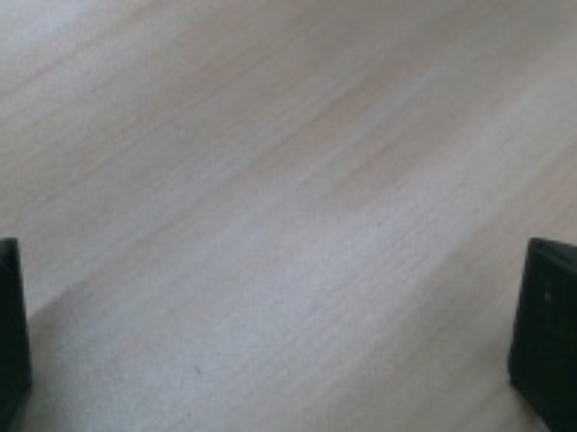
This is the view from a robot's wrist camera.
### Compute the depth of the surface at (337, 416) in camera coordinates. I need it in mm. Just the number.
108

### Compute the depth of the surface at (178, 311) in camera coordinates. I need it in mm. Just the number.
114

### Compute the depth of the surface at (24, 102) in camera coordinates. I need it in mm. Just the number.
131

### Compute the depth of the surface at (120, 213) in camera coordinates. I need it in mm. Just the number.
122

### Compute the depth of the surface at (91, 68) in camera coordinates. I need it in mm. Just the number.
137

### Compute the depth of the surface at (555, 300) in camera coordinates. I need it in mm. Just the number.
89

